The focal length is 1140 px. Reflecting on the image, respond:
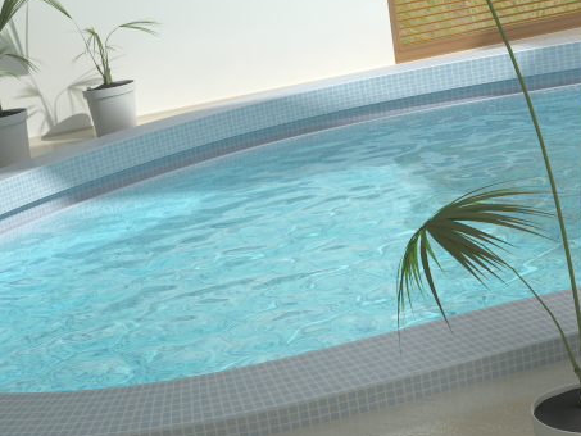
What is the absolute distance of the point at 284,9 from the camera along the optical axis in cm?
933

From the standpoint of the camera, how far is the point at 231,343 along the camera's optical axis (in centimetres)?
469

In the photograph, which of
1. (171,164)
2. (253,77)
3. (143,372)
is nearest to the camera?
(143,372)

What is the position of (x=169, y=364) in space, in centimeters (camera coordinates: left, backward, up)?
(49, -455, -59)

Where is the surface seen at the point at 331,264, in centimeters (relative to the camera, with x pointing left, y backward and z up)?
(-20, -551, -23)

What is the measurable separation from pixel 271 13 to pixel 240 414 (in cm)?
652

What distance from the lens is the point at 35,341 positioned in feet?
16.6

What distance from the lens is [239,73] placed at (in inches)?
368

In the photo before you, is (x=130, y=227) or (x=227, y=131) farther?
(x=227, y=131)

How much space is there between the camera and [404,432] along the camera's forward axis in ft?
10.2

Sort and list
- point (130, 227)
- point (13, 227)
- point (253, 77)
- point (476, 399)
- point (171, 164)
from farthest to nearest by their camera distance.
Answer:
point (253, 77)
point (171, 164)
point (13, 227)
point (130, 227)
point (476, 399)

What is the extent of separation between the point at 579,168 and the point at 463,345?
338cm

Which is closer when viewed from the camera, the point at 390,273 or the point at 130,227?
the point at 390,273

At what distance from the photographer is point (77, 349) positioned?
4.88 m

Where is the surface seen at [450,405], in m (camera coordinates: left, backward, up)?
(-0.45, -3.23, -0.53)

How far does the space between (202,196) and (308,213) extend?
1.06 m

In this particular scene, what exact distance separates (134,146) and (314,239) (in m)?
2.40

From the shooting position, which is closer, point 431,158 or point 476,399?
point 476,399

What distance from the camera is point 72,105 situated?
905 centimetres

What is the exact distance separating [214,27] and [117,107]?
1204 millimetres

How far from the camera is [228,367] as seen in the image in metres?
4.44

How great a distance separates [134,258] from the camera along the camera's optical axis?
615cm

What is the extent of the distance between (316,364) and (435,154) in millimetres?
4187
